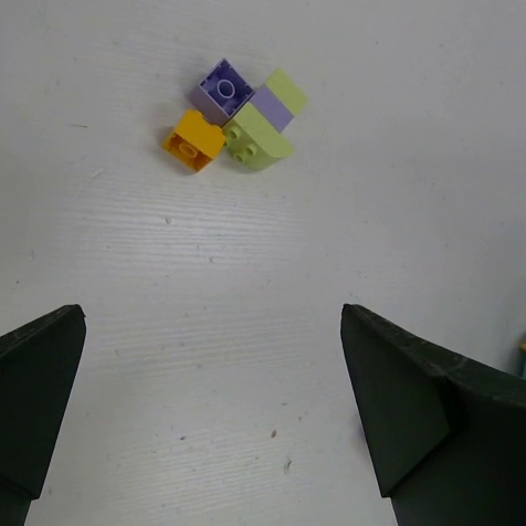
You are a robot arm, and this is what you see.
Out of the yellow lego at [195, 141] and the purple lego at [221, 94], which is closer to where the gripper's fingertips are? the yellow lego
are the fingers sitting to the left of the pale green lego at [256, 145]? yes
